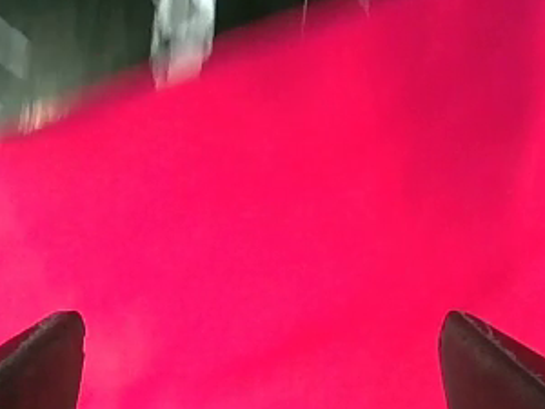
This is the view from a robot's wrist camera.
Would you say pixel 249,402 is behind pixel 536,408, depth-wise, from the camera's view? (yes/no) Yes.
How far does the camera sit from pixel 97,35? 0.189 m.
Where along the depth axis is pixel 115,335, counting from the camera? 0.215 m.
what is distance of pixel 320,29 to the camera 0.186 m.
